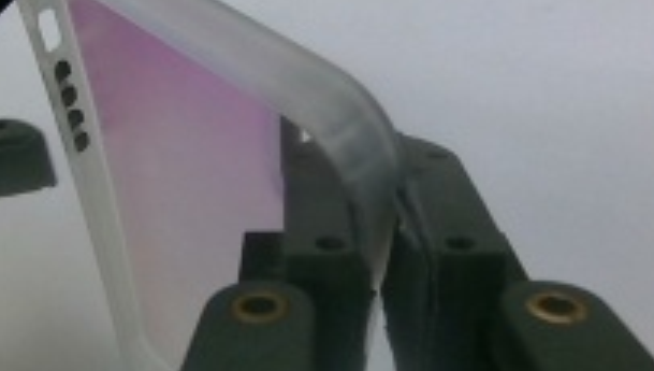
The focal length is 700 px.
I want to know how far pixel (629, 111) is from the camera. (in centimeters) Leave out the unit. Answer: 25.8
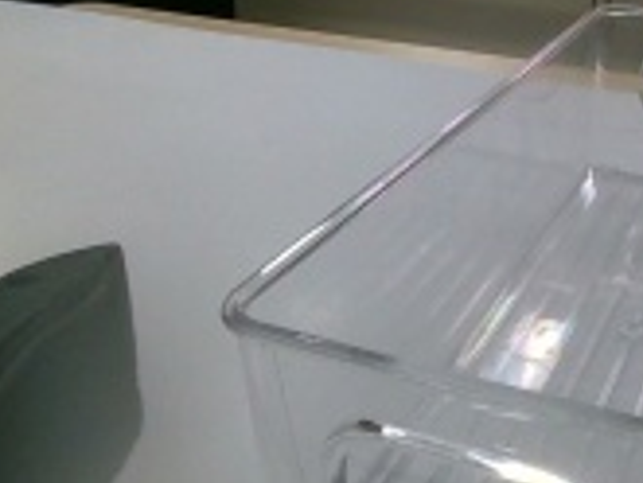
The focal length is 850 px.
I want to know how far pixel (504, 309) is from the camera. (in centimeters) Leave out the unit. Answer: 27.3
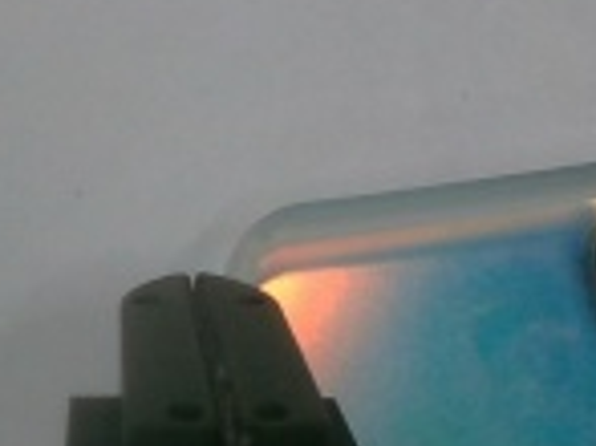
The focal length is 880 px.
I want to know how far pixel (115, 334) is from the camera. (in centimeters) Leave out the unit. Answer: 11.5
